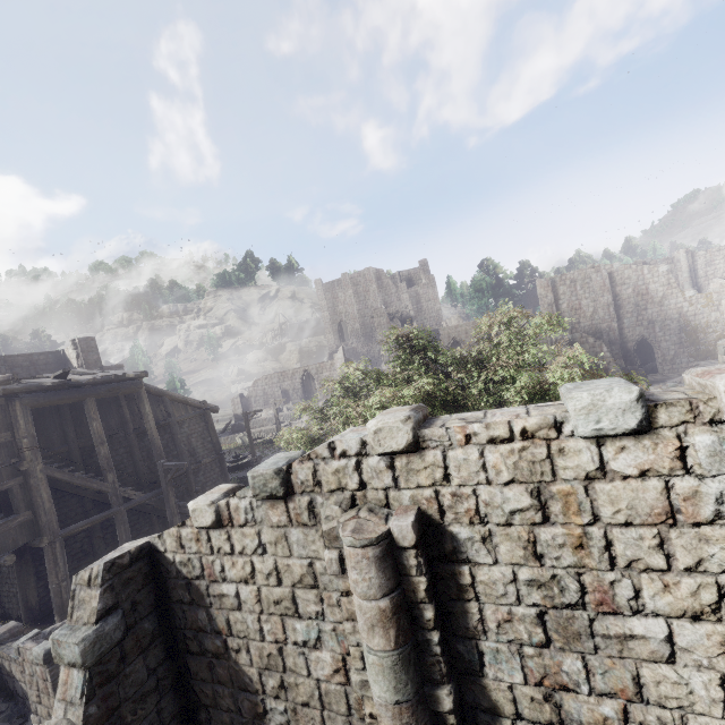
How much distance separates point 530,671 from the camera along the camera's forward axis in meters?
4.18

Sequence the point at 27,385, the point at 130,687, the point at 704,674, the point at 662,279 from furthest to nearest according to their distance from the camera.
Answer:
the point at 662,279 > the point at 27,385 > the point at 130,687 > the point at 704,674

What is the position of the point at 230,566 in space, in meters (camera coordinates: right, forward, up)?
(-2.16, 5.93, -3.34)

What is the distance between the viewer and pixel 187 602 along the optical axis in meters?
6.44

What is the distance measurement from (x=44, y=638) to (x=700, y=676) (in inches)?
511

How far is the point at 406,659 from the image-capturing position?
4.23 metres

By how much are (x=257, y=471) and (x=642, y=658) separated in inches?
195

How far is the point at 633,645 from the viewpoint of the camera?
12.2 ft

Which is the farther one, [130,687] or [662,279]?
[662,279]

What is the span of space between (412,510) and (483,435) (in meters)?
1.27

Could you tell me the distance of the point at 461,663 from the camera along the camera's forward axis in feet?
14.8

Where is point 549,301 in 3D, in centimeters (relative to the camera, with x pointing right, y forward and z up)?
(1996, 3859, 645)

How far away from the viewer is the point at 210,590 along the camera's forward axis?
6176mm

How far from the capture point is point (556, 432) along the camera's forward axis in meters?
3.81

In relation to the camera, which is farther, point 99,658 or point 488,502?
point 99,658

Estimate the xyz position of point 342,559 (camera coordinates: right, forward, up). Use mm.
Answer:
(-257, 4695, -2546)

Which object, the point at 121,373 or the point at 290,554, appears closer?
the point at 290,554

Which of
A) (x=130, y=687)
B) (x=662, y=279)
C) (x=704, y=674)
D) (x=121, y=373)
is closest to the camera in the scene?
(x=704, y=674)

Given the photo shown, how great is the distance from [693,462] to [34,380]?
18.9 m

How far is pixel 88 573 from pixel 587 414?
7.78 meters

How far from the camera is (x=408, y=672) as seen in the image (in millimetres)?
4227

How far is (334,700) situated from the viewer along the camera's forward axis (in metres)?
5.36

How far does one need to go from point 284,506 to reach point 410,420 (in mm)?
2446
